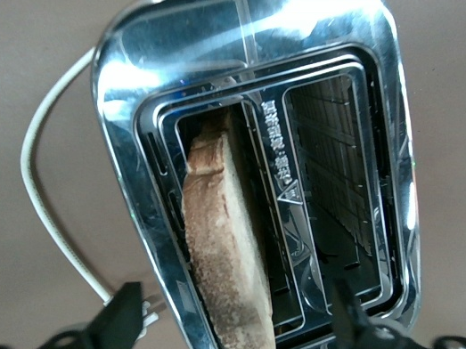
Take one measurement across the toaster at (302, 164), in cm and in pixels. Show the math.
Actual span ≈ 14.9 cm
Opposite edges: (124, 196), (411, 146)
Span in pixels = √((411 − 124)² + (196 − 146)²) = 291 px
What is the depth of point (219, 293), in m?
0.13
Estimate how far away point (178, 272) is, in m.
0.17
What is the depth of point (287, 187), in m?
0.17
